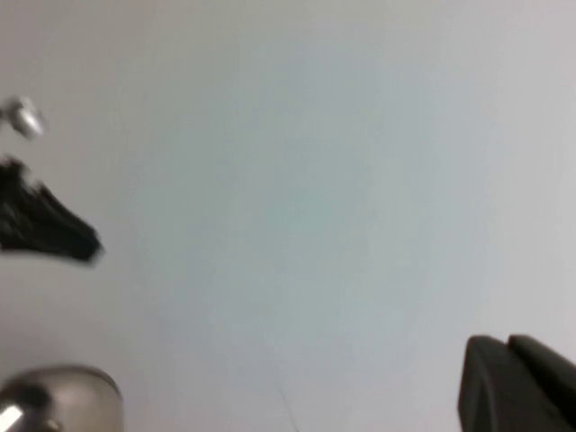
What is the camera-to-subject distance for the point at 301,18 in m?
0.417

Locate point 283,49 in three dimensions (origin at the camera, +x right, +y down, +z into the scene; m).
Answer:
(-0.002, -0.136, 0.418)

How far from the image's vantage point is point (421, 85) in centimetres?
42.9

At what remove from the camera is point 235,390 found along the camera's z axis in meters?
0.451

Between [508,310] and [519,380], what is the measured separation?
394 mm

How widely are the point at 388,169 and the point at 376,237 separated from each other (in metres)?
0.055

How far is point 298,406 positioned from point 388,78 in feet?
0.900

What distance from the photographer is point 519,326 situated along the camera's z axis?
461 mm

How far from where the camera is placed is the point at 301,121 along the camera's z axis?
0.424 metres

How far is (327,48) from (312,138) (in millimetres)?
69

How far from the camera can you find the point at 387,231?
44.2cm

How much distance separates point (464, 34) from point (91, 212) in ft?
1.050

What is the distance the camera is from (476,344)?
110mm

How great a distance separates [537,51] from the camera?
1.417 ft

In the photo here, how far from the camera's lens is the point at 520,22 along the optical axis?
1.405 ft

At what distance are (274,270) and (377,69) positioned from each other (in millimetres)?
177

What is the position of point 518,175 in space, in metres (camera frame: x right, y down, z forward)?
(0.189, -0.043, 0.447)

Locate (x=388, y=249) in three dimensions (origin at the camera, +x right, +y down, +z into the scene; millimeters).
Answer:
(83, 18, 444)
